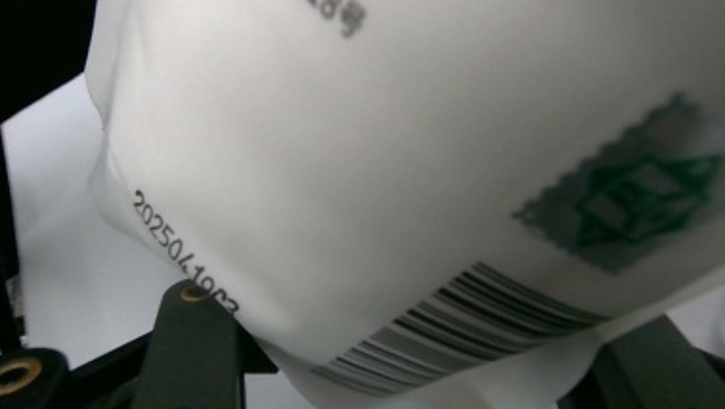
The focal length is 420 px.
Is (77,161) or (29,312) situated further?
(77,161)

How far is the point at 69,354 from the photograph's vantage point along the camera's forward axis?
150mm

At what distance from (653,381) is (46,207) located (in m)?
0.262

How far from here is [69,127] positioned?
0.265m

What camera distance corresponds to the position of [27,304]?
0.569ft

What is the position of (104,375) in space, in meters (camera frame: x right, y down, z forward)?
(-0.043, 0.029, 0.068)

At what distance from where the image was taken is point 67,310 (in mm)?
164

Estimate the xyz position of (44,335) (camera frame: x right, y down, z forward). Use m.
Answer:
(-0.125, 0.052, 0.159)

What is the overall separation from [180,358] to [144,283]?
0.380ft

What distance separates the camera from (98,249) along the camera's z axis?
0.182 m

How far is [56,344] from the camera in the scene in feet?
0.507

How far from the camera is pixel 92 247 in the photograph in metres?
0.183

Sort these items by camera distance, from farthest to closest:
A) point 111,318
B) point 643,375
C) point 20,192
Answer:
1. point 20,192
2. point 111,318
3. point 643,375

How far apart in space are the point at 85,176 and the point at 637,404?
0.255 meters

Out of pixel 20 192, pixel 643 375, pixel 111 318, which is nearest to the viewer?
pixel 643 375

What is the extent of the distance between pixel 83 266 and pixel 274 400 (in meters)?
0.117

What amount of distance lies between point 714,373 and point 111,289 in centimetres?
18.3

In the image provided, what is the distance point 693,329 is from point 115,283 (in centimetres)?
19.1

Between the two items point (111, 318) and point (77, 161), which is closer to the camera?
point (111, 318)

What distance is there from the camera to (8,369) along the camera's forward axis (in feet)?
0.197

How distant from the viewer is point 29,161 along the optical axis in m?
0.252

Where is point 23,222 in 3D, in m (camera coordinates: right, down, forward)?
(-0.180, 0.010, 0.213)

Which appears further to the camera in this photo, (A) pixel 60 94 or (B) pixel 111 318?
(A) pixel 60 94
